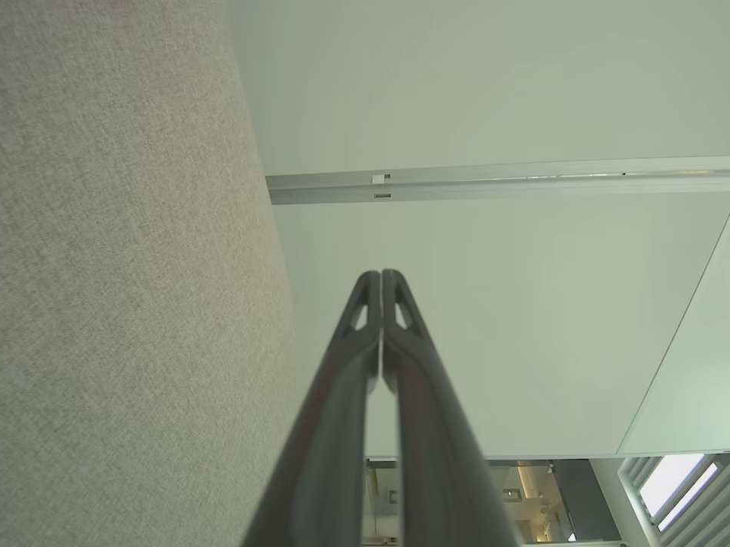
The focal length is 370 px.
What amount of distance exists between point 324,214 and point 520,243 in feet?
1.379

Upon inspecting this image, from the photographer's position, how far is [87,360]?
6.76 inches

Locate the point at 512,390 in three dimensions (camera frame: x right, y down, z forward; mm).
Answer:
(402, 318, 1013)

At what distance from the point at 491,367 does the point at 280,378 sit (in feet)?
2.312

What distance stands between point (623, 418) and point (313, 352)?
2.938 ft

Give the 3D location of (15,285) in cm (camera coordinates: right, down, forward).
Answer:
(-13.4, 0.5, 13.8)

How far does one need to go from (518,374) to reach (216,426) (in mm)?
879

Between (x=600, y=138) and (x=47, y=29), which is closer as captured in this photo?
(x=47, y=29)

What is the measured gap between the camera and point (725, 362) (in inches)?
35.08

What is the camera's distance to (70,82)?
6.17 inches

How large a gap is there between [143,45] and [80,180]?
0.094m

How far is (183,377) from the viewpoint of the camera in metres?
0.243

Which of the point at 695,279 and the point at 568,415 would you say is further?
the point at 568,415

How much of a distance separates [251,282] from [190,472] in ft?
0.527

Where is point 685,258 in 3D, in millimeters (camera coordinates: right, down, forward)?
(672, -31, 749)

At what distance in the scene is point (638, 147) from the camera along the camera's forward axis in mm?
652

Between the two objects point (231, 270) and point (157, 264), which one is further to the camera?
point (231, 270)

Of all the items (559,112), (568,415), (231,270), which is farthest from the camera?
(568,415)

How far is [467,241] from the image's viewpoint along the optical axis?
0.789 meters

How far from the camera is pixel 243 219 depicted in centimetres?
33.4

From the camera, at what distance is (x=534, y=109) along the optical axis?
630mm

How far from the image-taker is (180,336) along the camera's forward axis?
239mm

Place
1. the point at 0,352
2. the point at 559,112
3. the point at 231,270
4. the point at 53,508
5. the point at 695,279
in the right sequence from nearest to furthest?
the point at 0,352 → the point at 53,508 → the point at 231,270 → the point at 559,112 → the point at 695,279
